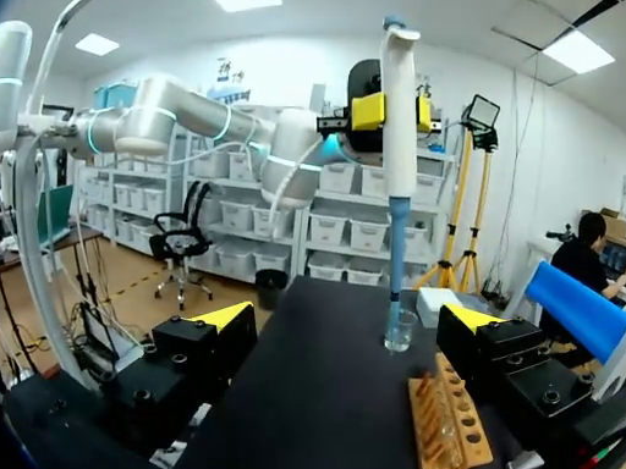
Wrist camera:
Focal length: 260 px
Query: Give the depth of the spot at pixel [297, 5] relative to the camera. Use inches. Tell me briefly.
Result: From the viewpoint of this photo, the spot at pixel [297, 5] is 65.2 in away.
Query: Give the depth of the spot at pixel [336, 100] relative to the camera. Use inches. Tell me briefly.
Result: From the viewpoint of this photo, the spot at pixel [336, 100] is 88.8 in away.
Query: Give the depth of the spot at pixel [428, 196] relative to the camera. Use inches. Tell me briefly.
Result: From the viewpoint of this photo, the spot at pixel [428, 196] is 71.7 in away.
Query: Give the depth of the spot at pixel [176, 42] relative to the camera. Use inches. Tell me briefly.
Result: From the viewpoint of this photo, the spot at pixel [176, 42] is 91.1 in away.
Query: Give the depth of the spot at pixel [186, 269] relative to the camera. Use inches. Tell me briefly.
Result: From the viewpoint of this photo, the spot at pixel [186, 269] is 93.4 in away.
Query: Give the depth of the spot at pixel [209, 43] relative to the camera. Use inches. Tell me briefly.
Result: From the viewpoint of this photo, the spot at pixel [209, 43] is 93.4 in away.
